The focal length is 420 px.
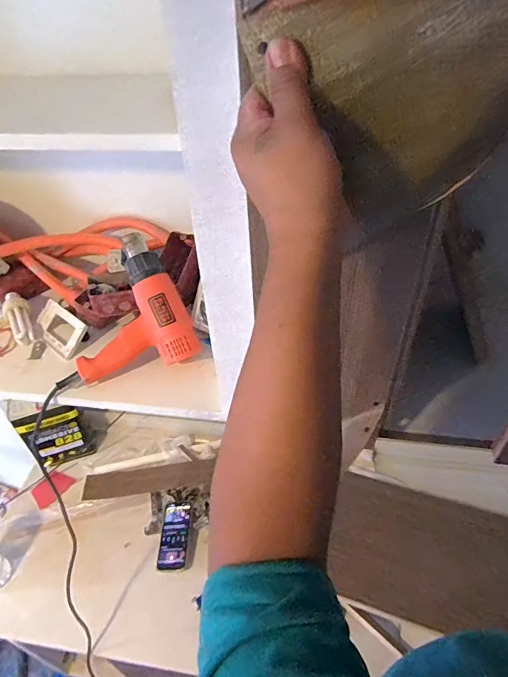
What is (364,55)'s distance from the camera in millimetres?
262

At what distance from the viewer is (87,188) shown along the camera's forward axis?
2.739 feet

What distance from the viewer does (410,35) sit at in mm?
251

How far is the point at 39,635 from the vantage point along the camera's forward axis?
1.028m

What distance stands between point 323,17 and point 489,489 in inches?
47.61

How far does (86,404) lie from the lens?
0.665 meters

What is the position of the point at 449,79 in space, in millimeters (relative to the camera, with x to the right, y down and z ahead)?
(123, -163, 266)

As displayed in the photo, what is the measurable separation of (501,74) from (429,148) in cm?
5.6

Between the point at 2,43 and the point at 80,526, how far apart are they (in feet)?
3.466

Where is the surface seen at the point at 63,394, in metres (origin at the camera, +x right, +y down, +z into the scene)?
(-0.292, 0.086, 0.652)

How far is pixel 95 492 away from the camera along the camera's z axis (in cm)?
117.3

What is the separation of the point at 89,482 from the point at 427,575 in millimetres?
885

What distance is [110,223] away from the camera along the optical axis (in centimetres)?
78.7

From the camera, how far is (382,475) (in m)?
1.188

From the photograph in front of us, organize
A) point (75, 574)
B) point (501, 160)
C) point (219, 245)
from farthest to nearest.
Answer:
1. point (75, 574)
2. point (501, 160)
3. point (219, 245)

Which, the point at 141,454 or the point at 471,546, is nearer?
the point at 471,546

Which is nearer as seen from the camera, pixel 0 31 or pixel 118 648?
pixel 0 31

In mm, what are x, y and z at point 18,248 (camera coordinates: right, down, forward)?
(-430, -164, 774)

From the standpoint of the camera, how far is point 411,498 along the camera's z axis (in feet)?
3.551

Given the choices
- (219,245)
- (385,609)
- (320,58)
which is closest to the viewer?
(320,58)

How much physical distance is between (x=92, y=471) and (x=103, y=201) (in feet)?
2.485

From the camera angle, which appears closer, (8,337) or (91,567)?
(8,337)

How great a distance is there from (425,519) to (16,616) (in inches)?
39.80
